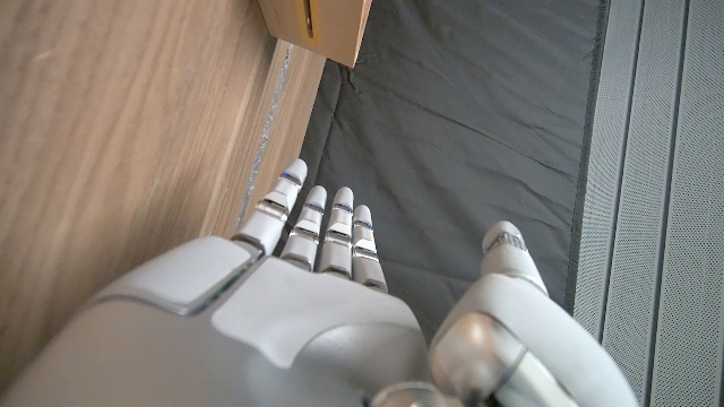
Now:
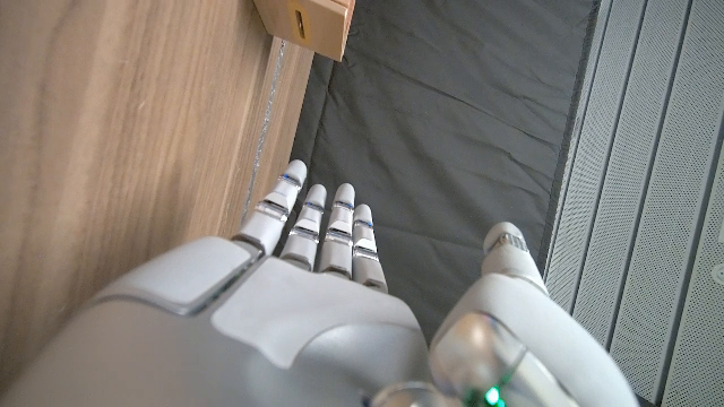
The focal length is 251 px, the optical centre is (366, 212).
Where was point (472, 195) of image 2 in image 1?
[488, 227]
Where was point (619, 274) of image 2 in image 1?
[648, 316]
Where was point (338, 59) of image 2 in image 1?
[351, 64]
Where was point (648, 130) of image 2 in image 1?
[658, 163]
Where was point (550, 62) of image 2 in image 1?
[559, 93]
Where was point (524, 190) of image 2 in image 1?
[544, 223]
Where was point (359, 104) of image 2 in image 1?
[366, 131]
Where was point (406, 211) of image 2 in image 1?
[418, 245]
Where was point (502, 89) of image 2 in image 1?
[513, 119]
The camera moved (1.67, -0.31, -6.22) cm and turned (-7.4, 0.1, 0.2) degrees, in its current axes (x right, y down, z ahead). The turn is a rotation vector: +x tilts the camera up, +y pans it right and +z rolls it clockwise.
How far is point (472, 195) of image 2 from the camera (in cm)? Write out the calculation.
Same point in image 1: (488, 227)
Lens distortion: small
Without the rotation = (488, 227) rotated by (7.4, -0.1, -0.2) degrees = (488, 194)
Disparity in x = 488 - 472 = 16 px
Pixels from centre = 488 - 366 = 122 px
Depth = (focal length · move right - pixels from centre · move ahead) / disparity = (251 · 1.67 - 122 · (-6.22)) / 16 = (419.17 - (-758.84)) / 16 = 1178.01 / 16 = 73.6 cm
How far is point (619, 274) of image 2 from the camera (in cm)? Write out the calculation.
Same point in image 1: (648, 316)
Lens distortion: small, but non-square pixels can throw off triangulation
Depth by eye ≈ 120.8 cm
